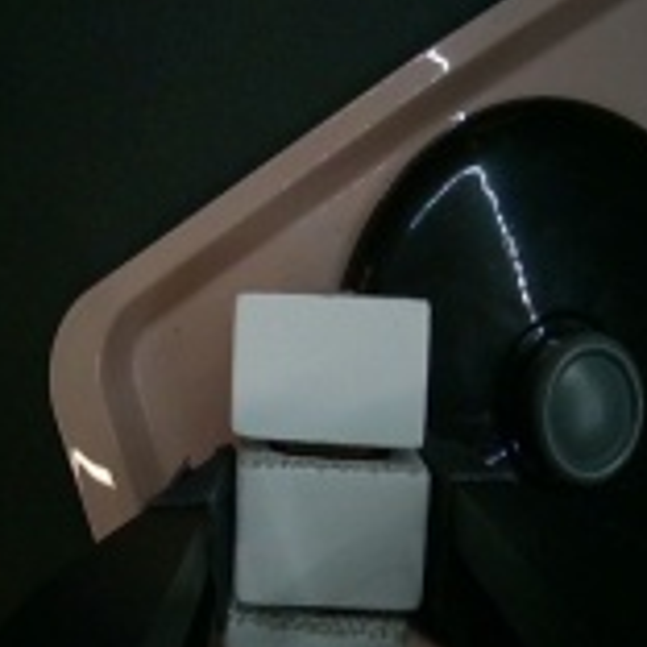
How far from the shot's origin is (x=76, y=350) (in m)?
0.160

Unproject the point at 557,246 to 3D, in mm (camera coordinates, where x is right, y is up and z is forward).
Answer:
(59, 14, 169)

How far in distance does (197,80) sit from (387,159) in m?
0.052

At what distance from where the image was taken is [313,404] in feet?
0.384

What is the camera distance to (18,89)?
16.7cm

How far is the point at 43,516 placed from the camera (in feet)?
0.540

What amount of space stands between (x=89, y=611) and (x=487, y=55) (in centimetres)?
14.3

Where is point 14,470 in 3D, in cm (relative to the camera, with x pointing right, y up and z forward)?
(-8.1, -2.9, 16.4)

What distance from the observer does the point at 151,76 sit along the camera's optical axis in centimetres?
17.1

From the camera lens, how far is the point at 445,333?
165 mm

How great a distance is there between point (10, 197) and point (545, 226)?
137mm

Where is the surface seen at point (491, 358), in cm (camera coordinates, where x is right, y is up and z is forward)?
(4.2, -0.7, 16.6)

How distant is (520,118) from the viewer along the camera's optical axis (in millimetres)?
170

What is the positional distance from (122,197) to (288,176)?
0.142ft

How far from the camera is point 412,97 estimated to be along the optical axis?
0.563ft

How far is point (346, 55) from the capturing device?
0.177 m

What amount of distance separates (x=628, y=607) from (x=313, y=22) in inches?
5.33

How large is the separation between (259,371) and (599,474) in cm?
8.4
